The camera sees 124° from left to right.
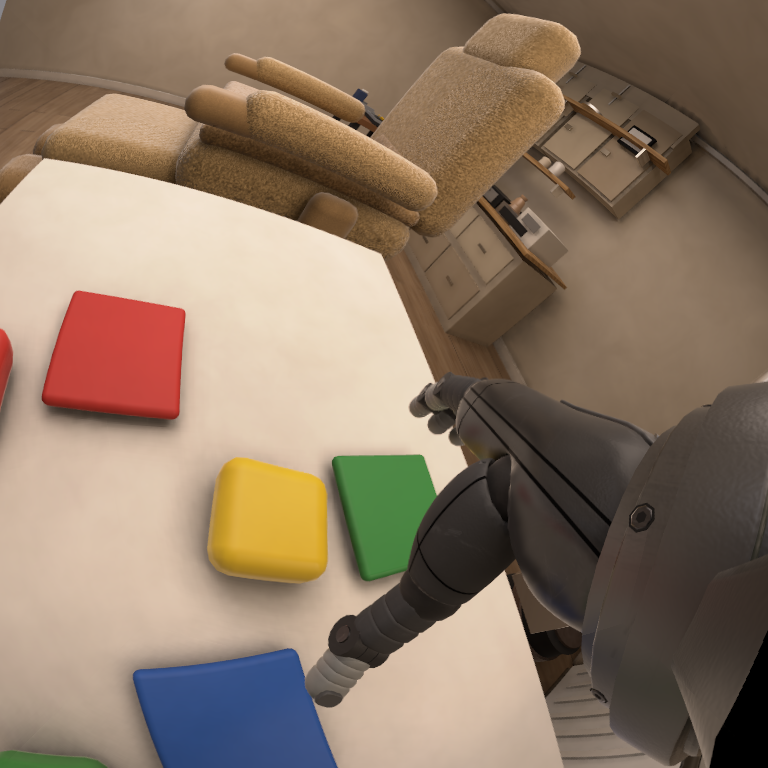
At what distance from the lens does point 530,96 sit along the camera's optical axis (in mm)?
788

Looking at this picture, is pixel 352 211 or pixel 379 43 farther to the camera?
pixel 379 43

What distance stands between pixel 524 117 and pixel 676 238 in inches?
76.61

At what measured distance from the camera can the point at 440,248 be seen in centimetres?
264.9

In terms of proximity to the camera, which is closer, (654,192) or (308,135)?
(308,135)

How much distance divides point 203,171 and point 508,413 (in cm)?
101.8

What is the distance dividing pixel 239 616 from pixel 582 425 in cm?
28.0

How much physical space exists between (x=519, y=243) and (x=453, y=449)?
198.2 centimetres

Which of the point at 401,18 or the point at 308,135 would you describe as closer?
the point at 308,135

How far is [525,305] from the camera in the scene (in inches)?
98.83

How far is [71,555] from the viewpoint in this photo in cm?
16.3

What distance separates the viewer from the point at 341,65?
2482 mm

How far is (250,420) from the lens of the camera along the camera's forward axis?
0.331 metres

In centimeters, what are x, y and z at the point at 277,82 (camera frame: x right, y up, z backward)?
(-47.6, 134.7, -112.6)

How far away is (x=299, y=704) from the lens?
0.599 feet

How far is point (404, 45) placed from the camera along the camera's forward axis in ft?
7.860

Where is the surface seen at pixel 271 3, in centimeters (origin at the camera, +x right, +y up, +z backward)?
(-100.7, 340.4, -171.4)

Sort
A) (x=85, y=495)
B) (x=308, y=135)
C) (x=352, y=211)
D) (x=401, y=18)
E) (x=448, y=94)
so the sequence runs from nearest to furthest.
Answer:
(x=85, y=495) → (x=308, y=135) → (x=352, y=211) → (x=448, y=94) → (x=401, y=18)

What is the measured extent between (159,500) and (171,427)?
6.9 centimetres

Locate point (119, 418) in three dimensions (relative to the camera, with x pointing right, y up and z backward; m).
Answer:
(-0.228, -0.030, -0.245)

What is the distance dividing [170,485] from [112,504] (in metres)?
0.054

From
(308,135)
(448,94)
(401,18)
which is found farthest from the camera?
(401,18)

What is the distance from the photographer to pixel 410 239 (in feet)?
9.674
